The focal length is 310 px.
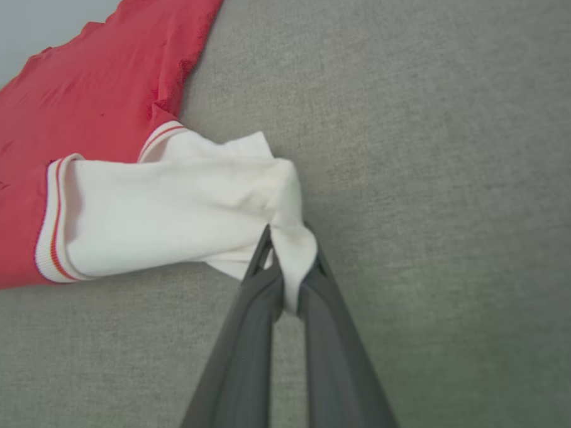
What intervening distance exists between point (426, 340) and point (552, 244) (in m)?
0.06

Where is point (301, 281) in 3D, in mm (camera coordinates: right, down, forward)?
(4, 17, 78)

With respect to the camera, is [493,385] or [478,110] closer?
[493,385]

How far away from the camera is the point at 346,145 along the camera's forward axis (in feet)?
0.50

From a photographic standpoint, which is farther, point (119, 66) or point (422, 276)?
point (119, 66)

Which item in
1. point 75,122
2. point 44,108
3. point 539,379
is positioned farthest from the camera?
point 44,108

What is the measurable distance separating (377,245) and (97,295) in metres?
0.15

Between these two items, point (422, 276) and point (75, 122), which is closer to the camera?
point (422, 276)

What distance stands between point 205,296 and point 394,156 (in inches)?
4.30

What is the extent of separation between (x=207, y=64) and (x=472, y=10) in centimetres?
16.8

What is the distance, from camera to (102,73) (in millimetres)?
253

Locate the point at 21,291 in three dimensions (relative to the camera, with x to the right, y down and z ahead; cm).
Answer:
(-16.3, 4.8, 18.5)

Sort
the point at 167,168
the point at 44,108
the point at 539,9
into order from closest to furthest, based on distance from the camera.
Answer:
the point at 167,168 → the point at 539,9 → the point at 44,108

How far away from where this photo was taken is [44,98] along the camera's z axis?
0.900ft

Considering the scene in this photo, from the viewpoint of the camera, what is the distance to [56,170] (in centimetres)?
13.6

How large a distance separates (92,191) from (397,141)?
0.14 metres

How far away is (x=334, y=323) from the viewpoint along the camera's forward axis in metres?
0.07

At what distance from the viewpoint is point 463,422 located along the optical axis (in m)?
0.10

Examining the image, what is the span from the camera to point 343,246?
13.4cm

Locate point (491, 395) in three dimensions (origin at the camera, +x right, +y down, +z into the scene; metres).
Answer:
(0.069, 0.061, 0.101)

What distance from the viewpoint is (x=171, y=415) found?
0.434 ft

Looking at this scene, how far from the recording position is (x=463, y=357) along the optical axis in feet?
0.35

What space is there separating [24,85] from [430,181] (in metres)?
0.40
